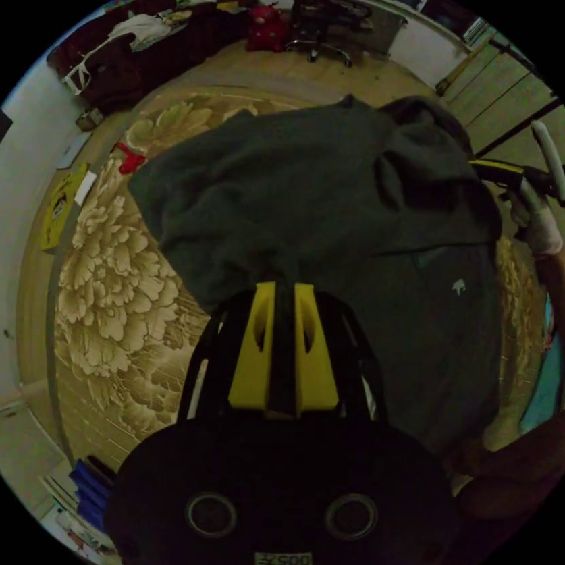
What's the range from the camera to the point at (133, 342)? Tell me briefly. Answer: 0.204 m, roughly.
How far apart are the point at (154, 356) and the point at (161, 297) in real space, point to point? Tell me briefly. Answer: Just about 0.079 m.
Please determine how far apart the point at (136, 410) and the point at (126, 310) are. Tell me briefly. Answer: They're about 0.155 m apart.
How far apart are the point at (159, 412) and the point at (133, 342) in real space, point to point? Tell me briefly. Answer: About 0.108 m.
what is distance of the point at (159, 412) to the camera
Tell me briefly. Answer: 0.197 m or so.
distance camera the point at (154, 356)
Tell me briefly. Answer: Its depth is about 0.205 m.
Would the point at (126, 310) be more than 0.4 m from the camera in this shot? Write 1 for yes and 0 for no. Answer: 0
I want to know how far the point at (136, 410) is from the camera. Tell me briefly. Answer: Somewhere near 0.194 m.
